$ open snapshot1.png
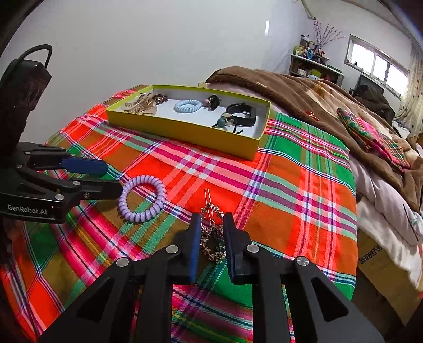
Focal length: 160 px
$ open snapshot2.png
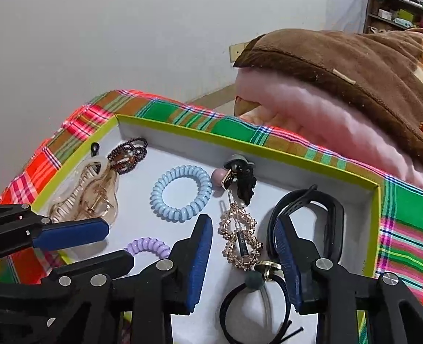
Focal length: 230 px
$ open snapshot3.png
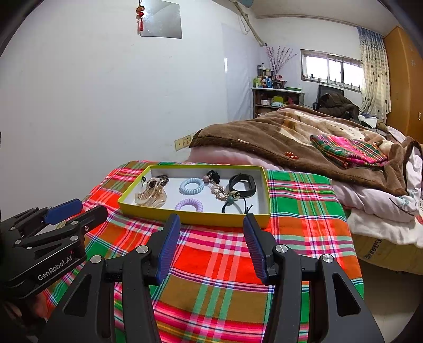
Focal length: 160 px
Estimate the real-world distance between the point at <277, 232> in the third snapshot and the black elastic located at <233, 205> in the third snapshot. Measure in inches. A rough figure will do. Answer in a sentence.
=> The distance is about 4 inches.
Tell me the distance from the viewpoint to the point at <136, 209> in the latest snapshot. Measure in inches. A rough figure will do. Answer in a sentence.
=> The point at <136, 209> in the latest snapshot sits about 11 inches away.
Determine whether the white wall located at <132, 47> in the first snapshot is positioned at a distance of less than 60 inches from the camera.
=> yes
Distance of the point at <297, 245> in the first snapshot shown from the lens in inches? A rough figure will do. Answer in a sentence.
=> It's roughly 5 inches from the lens.
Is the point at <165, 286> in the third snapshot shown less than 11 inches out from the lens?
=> yes
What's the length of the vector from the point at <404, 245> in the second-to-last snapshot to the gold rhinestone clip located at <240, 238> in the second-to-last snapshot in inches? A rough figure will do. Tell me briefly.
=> About 5 inches.
